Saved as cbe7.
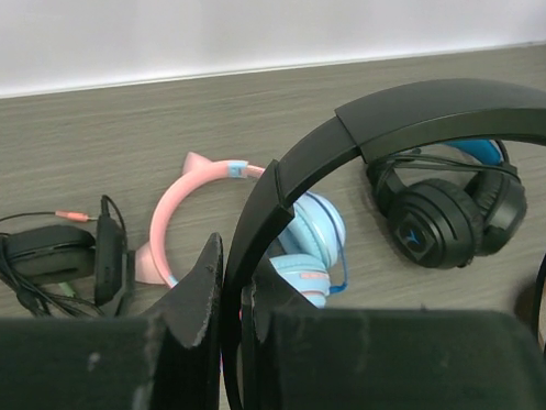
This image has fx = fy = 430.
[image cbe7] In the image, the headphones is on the right.
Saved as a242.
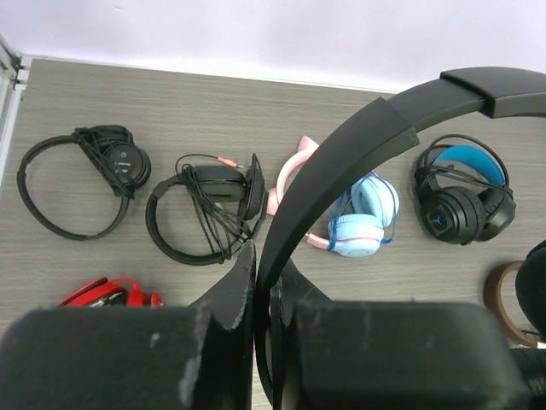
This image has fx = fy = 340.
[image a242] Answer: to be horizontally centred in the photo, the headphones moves right.
